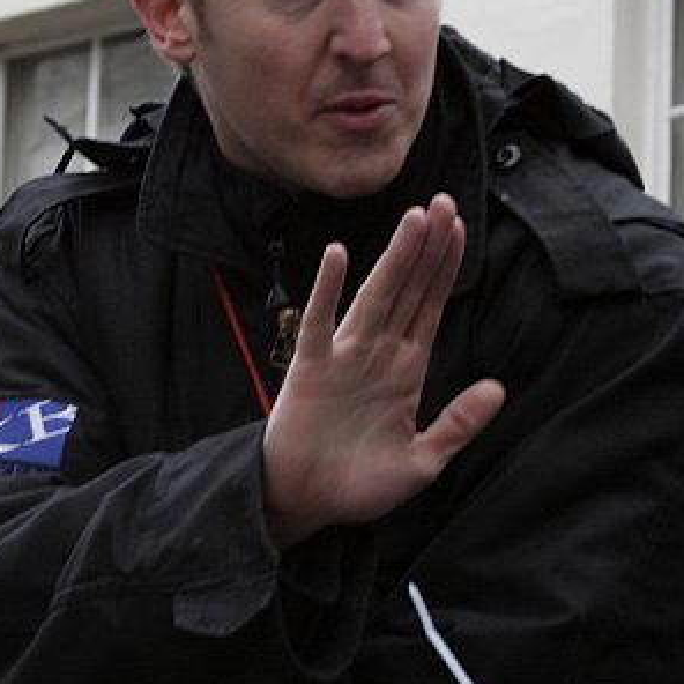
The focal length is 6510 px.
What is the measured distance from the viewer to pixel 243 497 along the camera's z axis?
4.94 meters

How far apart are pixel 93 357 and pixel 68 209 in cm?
20

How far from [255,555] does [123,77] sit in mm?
13008

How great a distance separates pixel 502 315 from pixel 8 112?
13.2 m

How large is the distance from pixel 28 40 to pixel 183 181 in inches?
504

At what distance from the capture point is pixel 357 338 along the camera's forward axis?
16.1 feet

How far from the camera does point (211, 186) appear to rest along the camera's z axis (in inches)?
224

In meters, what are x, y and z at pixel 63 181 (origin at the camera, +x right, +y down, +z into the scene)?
(-0.25, -0.14, 5.86)

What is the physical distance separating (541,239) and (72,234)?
0.54 metres

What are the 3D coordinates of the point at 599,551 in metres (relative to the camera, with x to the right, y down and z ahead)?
(0.20, 0.17, 5.15)

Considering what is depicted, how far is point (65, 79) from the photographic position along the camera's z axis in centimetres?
1824

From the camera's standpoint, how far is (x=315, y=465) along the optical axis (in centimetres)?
493

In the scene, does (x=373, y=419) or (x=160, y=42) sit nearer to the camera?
(x=373, y=419)

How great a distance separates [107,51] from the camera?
18083 mm

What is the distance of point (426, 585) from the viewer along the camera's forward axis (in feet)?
17.1

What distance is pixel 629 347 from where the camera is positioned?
17.4 ft

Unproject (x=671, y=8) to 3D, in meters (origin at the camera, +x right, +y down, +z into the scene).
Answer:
(0.81, -0.82, 15.99)

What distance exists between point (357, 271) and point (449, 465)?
0.32 metres

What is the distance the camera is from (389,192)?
561 centimetres
